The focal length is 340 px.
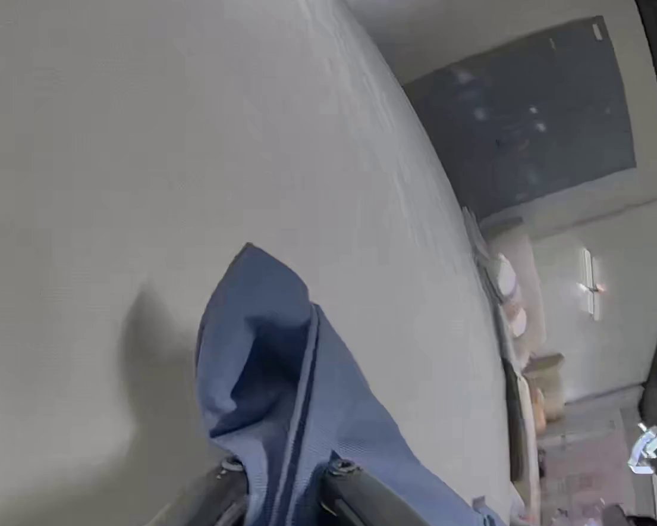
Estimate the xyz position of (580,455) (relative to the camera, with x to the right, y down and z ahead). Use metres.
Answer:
(5.311, 3.698, 4.933)

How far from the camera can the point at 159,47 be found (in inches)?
7.07

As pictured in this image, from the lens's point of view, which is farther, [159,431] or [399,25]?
[399,25]

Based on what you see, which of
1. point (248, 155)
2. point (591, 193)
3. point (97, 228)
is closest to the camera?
point (97, 228)

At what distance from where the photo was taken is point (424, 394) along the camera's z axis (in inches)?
14.72

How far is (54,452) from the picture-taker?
0.237 ft

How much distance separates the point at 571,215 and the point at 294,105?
353.5 centimetres

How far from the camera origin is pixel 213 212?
17.7cm

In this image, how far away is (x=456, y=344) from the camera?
0.592 meters

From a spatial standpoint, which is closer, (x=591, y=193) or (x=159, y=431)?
(x=159, y=431)

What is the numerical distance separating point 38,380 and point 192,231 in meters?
0.102

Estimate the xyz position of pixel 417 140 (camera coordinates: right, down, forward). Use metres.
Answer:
(0.294, -0.404, 1.051)

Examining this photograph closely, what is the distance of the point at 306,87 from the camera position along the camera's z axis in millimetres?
370

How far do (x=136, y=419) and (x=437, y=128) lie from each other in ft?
10.015

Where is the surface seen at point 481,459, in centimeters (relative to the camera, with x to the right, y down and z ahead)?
(33.6, 40.2, 59.0)

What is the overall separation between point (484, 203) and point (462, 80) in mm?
1180

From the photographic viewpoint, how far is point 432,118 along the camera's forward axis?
104.60 inches

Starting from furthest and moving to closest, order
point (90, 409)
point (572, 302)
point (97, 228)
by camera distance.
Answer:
point (572, 302), point (97, 228), point (90, 409)

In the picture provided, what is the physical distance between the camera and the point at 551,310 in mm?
3563

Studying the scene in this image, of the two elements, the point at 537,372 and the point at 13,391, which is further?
the point at 537,372

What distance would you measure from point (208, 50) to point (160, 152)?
0.429 feet

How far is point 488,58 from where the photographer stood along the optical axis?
2.227 metres

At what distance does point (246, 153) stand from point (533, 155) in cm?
319.3
